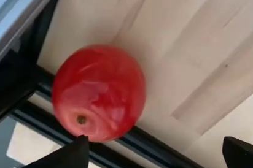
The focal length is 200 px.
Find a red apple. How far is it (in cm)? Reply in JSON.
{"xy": [99, 93], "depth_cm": 15.0}
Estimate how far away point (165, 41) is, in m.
0.182
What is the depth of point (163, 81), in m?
0.204
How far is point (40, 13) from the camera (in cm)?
18.6
